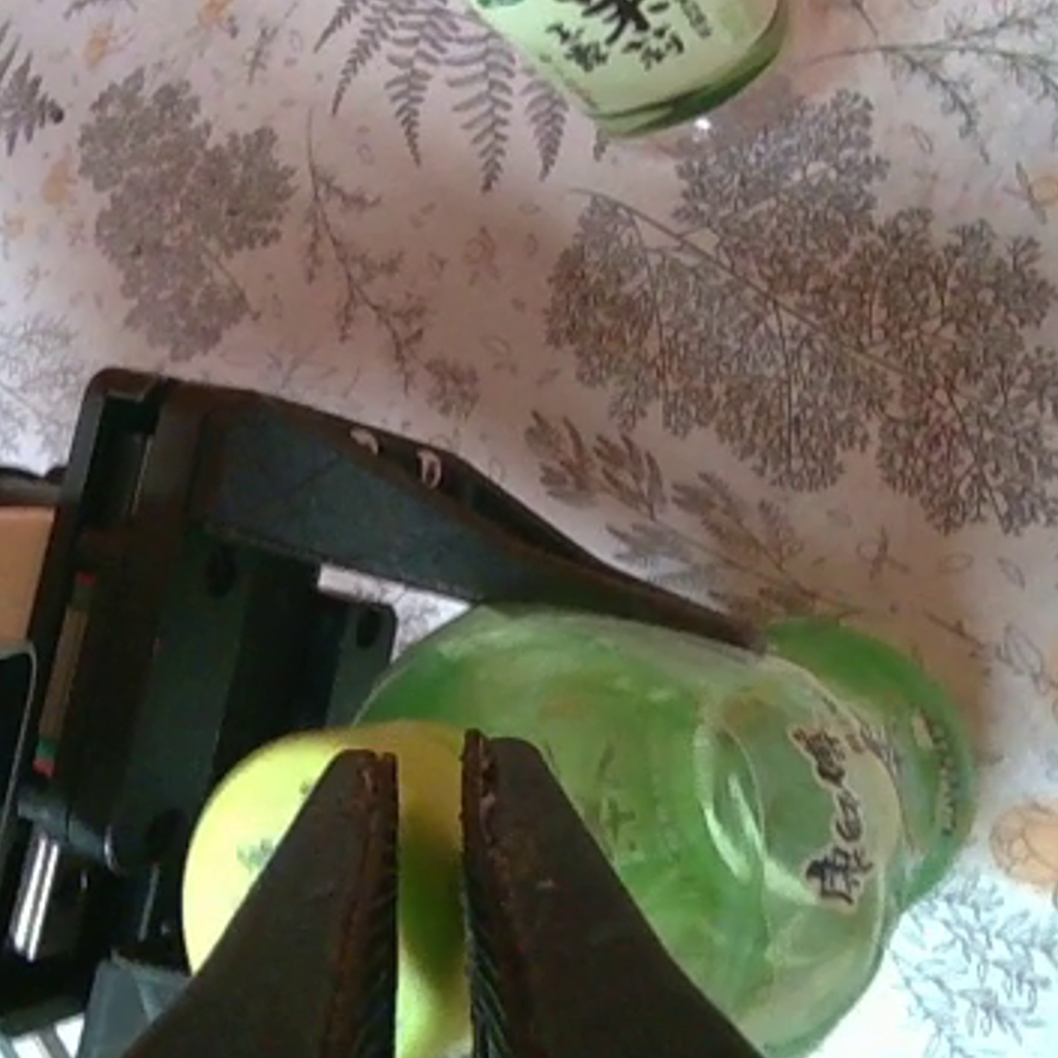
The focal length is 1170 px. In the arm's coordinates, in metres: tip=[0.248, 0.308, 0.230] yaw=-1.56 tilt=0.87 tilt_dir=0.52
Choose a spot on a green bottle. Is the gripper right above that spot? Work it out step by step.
Green bottle: pixel (774, 798)
Spot straight below the gripper: (439, 802)
Gap right in the image: about 0.015 m
Gap up in the image: about -0.002 m
Image right, in the arm's axes = (cos(yaw), sin(yaw)) = (cos(-1.56), sin(-1.56)) = (0.011, -1.000)
Image up, in the arm's axes = (-sin(yaw), cos(yaw)) = (1.000, 0.011)
Move = gap right * image right + gap up * image up = 0.015 * (0.011, -1.000) + (-0.002) * (1.000, 0.011) = (-0.002, -0.015) m
Goal = tip + move = (0.248, 0.308) + (-0.002, -0.015) = (0.246, 0.293) m
Distance to move = sqrt((-0.002)^2 + (-0.015)^2) = 0.015 m
Lined up (within 0.02 m)? 0.015 < 0.02, so yes
